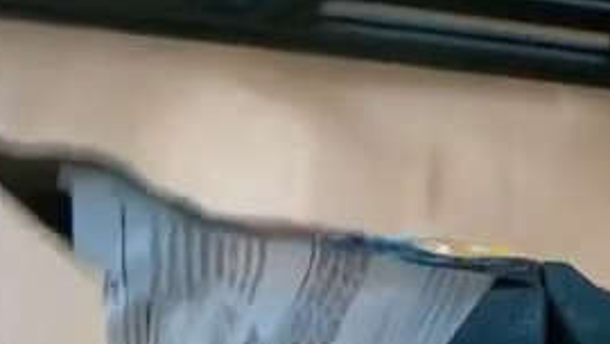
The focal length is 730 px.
Please tell me the depth of the spot at column 459, row 62 as seen from the camera.
Answer: Estimated at 44.5cm.
The spot at column 416, row 218 is how far from the camera?
Answer: Roughly 37.7cm from the viewpoint.
Who's closer to the camera, the spot at column 459, row 7 or the spot at column 552, row 161?
Answer: Going with the spot at column 552, row 161.
Where along the depth axis is the spot at column 595, row 62, counting from the camera?
Answer: The spot at column 595, row 62 sits about 43.4cm away.
Distance, the spot at column 213, row 132 to the spot at column 459, row 62?
Answer: My estimate is 15.2cm.
Looking at this photo, what's the depth of the spot at column 559, row 152?
Answer: It's roughly 40.6cm from the lens.
Not the pixel distance, the real one: how far is the spot at column 416, row 218 from the spot at column 559, row 152?
Answer: Approximately 9.9cm.
Straight-line distance, the spot at column 552, row 161 to the spot at column 459, row 7?
Answer: Looks like 12.7cm.
